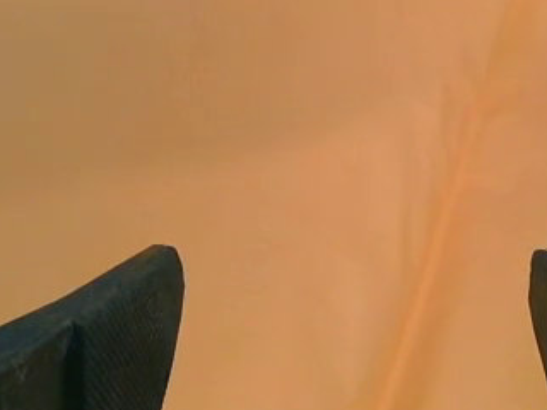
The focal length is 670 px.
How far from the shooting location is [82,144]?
0.295 meters

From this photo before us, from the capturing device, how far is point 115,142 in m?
0.298

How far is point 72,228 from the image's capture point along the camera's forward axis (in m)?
0.288

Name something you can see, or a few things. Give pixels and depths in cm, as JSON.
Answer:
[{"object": "paper", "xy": [371, 24], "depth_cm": 33.1}]

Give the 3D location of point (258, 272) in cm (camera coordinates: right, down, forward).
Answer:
(-0.6, 2.9, 29.7)

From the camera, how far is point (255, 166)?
30.7cm

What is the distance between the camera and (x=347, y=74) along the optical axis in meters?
0.324

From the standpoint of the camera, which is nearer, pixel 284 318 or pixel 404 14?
pixel 284 318

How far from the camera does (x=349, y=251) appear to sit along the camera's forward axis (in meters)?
0.306

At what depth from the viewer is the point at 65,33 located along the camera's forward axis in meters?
0.303

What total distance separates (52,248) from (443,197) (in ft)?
0.582

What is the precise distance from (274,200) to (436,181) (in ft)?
0.266

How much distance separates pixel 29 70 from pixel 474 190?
8.32 inches

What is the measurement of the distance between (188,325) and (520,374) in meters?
0.156

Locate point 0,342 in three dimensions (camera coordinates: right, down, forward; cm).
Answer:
(-3.8, 1.9, 10.0)

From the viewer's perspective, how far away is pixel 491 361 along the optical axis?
30.8cm

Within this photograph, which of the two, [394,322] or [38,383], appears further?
[394,322]

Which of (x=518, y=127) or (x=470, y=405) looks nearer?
(x=470, y=405)
